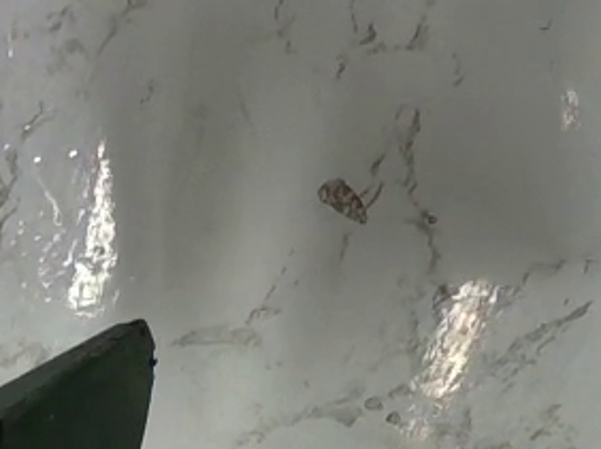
the spot at pixel <33, 122> z distance from camera	15.1 centimetres.
point-to-point distance the spot at pixel <410, 98>–the spot at pixel <33, 122>	6.6 centimetres.
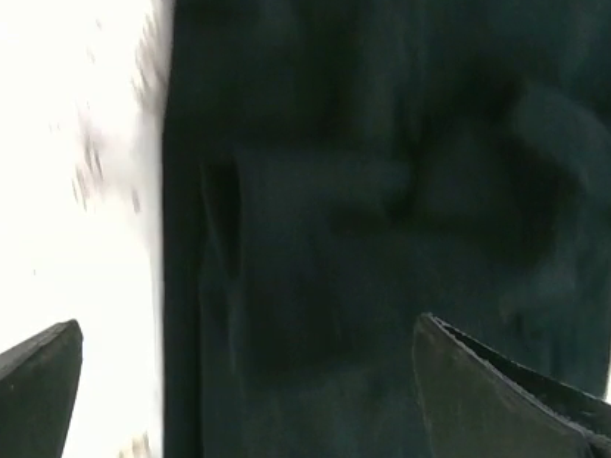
the spot at pixel <122, 292> z distance from camera	19.0 centimetres.
point-to-point distance the spot at pixel <227, 25>–the spot at pixel <22, 365>	12.2 centimetres.
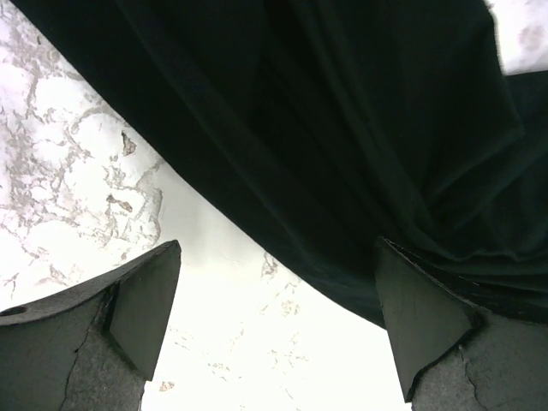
the spot at pixel <509, 392> z distance from camera	6.4 centimetres.
point-to-point distance the spot at pixel <298, 52>–the spot at pixel <330, 117>	3.4 centimetres.
